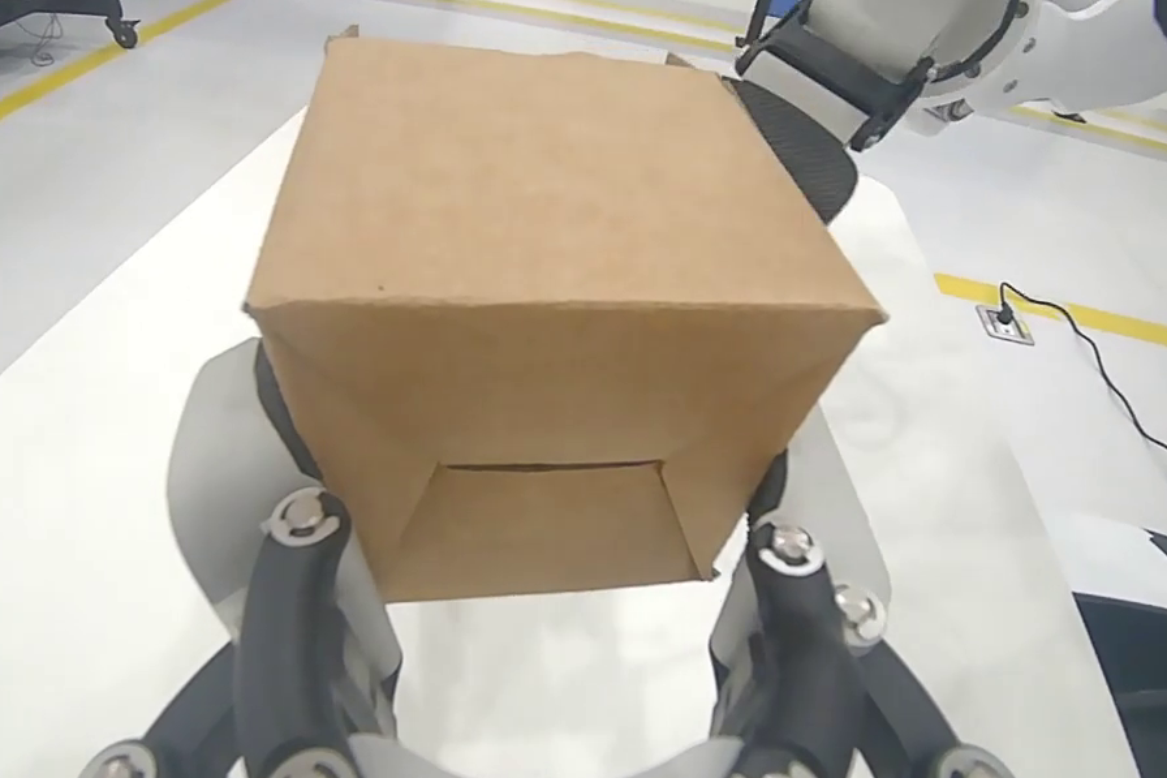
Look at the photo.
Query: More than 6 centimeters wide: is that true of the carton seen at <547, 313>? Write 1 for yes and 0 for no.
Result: 1
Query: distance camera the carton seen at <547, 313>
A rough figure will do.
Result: around 0.08 meters
